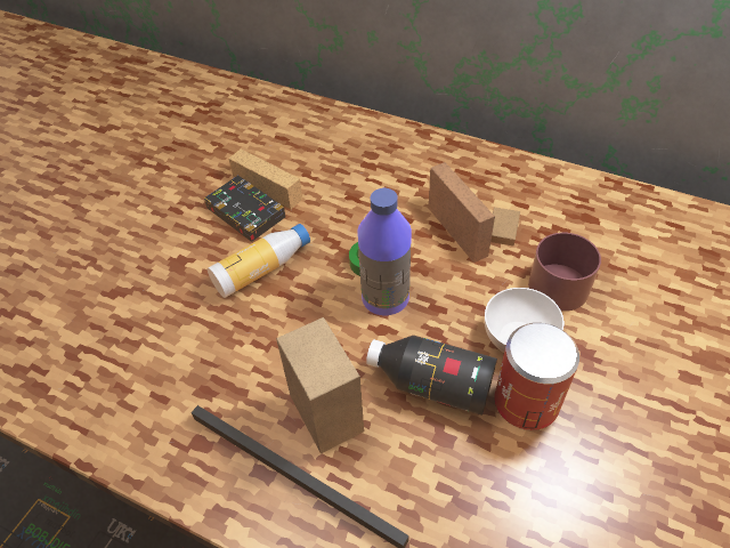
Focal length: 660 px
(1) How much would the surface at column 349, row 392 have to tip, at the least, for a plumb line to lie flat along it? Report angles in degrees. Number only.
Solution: 0
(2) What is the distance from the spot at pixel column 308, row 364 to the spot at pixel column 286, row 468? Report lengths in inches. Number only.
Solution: 4.9
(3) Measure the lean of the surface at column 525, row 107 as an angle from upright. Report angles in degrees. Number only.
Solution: 0
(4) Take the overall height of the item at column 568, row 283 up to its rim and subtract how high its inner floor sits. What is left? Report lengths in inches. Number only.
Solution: 2.4
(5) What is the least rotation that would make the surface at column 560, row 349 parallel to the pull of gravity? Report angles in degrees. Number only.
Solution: 90
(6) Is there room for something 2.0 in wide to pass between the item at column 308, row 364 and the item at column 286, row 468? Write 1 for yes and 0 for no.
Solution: 0
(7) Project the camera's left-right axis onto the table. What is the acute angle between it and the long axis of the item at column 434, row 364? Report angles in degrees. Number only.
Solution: 20
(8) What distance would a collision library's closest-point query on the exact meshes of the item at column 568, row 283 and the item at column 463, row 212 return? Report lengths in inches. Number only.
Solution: 2.5
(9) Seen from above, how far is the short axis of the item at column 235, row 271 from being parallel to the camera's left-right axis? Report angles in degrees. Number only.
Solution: 55
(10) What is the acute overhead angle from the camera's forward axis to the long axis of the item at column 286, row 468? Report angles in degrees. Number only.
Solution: 55
